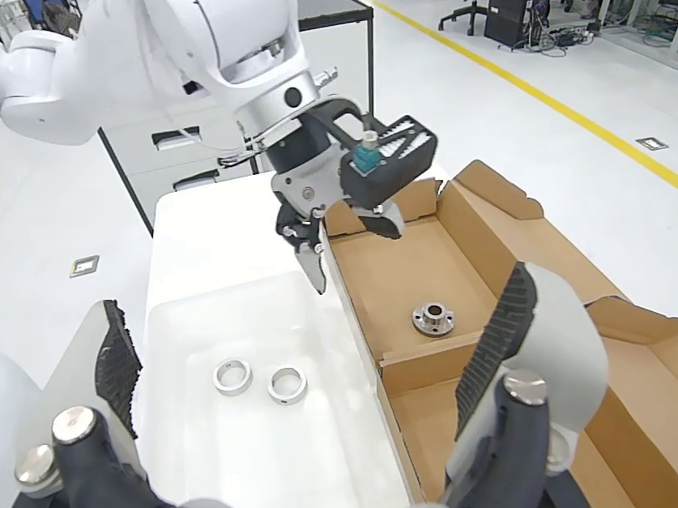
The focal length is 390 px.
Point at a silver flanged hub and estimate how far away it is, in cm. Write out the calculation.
Pixel: (433, 320)
Endpoints: (412, 319), (454, 319)
Span in pixels = 454 - 412 = 42 px
Actual span ≈ 5.7 cm
Depth = focal length * actual span / span in pixels = 390 * 5.7 / 42 = 52.9 cm
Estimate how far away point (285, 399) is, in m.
0.47
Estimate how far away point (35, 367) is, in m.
1.41
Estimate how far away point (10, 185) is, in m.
2.40
